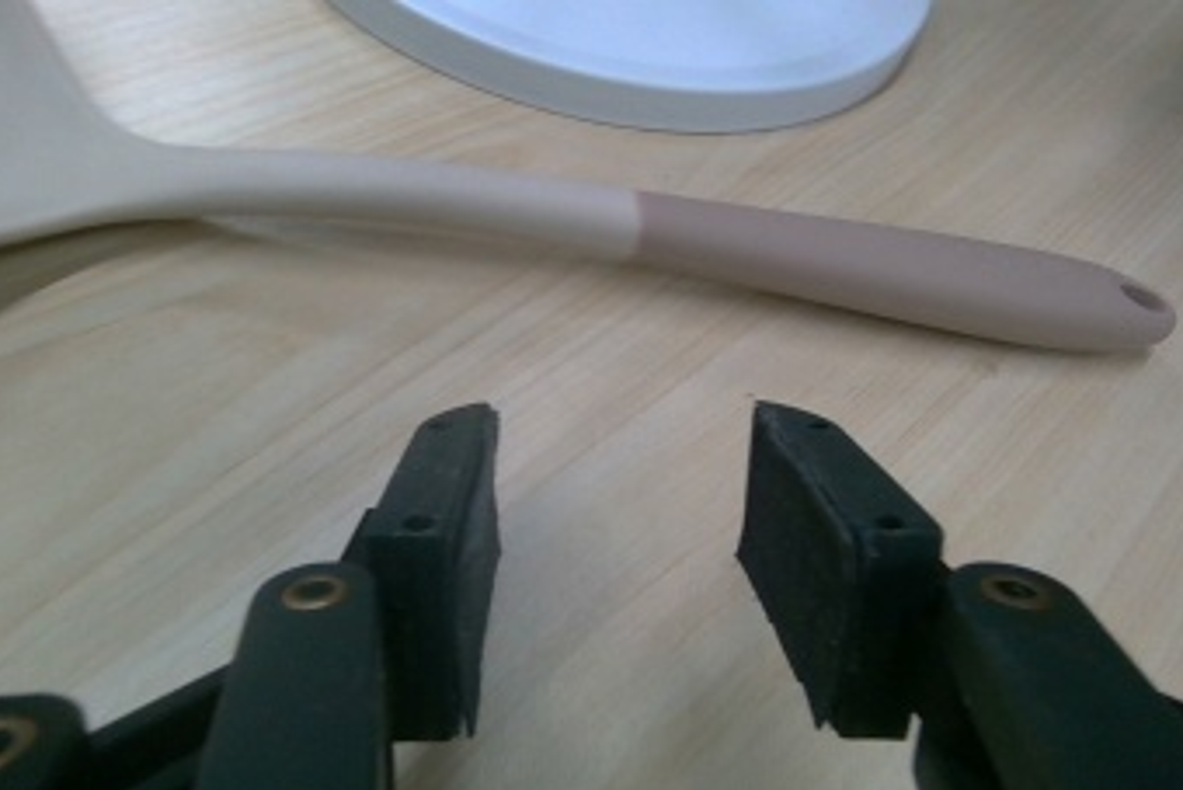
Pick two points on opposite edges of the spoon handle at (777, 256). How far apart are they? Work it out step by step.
Actual size ~ 21.9 cm
Edge pixels: (175, 159), (1174, 320)
Apparent size = sqrt((1174 - 175)**2 + (320 - 159)**2) = 1012 px
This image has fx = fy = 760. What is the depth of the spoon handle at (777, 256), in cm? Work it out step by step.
Depth = focal length * actual size / apparent size = 760 * 21.9 / 1012 = 16.4 cm
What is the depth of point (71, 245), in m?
0.142
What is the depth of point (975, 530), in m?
0.147
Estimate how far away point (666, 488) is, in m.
0.140
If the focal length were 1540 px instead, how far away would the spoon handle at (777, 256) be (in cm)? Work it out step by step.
Depth = focal length * actual size / apparent size = 1540 * 21.9 / 1012 = 33.3 cm
